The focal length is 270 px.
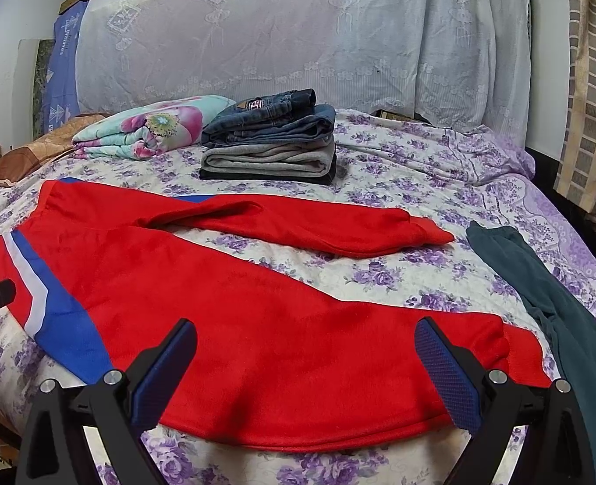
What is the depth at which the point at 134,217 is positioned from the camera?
0.993ft

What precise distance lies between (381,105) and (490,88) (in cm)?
41.2

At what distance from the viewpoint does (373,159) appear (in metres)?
0.654

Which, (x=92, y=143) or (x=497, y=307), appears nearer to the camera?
(x=497, y=307)

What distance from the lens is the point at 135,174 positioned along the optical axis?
0.460 m

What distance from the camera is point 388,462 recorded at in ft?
0.366

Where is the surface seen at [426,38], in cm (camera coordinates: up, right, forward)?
(64.4, 39.6, 59.6)

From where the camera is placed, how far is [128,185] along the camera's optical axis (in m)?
0.431

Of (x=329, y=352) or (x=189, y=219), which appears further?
(x=189, y=219)

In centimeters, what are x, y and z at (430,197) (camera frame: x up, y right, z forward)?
(9.4, 27.4, 50.8)

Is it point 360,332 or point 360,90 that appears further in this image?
point 360,90

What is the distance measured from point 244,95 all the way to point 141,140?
451mm

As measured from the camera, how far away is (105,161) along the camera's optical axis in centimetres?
56.1

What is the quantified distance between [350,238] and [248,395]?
8.46 inches

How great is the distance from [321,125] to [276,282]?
0.330 meters

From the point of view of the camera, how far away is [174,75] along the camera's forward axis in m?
0.832

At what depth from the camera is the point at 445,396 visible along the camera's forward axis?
0.251ft

